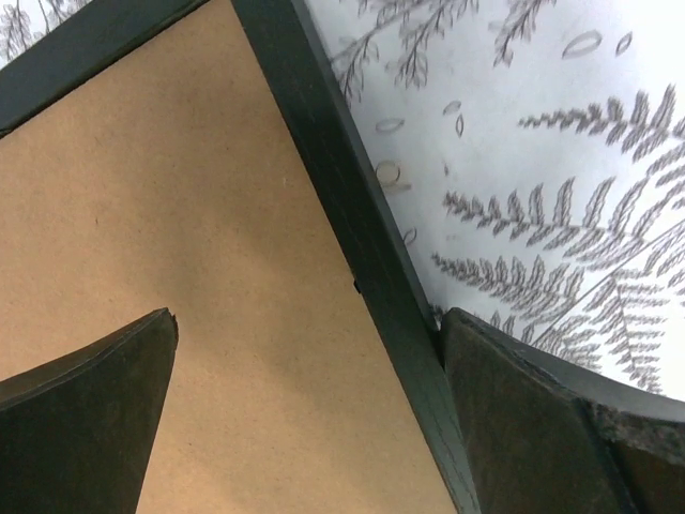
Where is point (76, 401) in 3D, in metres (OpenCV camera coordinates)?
(-0.051, 0.028, 0.084)

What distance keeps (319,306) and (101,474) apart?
84 millimetres

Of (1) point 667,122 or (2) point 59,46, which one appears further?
(2) point 59,46

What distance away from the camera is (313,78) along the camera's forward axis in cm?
13.2

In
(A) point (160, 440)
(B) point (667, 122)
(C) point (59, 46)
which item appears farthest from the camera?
(A) point (160, 440)

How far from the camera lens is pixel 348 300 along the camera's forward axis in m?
0.155

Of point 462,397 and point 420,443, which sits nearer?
point 462,397

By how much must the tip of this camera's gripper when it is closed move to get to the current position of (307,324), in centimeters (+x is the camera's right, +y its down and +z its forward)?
(-0.1, 0.4, 1.4)

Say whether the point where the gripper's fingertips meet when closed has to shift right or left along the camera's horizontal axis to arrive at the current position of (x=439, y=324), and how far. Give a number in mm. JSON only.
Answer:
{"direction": "right", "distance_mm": 44}

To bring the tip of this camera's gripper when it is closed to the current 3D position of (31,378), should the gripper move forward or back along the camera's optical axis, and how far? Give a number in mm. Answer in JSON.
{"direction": "back", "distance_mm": 62}

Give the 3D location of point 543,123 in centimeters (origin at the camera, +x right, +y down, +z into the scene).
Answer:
(5.3, -3.6, 12.8)

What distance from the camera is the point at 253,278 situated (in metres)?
0.161

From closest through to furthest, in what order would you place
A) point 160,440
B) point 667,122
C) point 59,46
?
point 667,122, point 59,46, point 160,440

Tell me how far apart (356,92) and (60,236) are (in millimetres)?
127

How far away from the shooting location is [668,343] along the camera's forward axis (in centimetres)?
14.3

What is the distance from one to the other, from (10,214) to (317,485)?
6.52 inches

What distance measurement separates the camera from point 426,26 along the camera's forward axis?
4.93 inches

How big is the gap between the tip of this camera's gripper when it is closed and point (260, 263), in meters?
0.026

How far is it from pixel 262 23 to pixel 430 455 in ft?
0.507

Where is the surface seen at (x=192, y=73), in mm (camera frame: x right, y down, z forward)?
(-47, -57, 140)

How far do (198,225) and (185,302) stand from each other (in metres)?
0.032

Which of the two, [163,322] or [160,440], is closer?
[163,322]

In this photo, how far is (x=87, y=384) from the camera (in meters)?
0.088

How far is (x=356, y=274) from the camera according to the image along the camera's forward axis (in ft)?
0.494

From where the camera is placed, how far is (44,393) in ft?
0.249

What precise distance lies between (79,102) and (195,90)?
0.045 m

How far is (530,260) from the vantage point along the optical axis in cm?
14.3
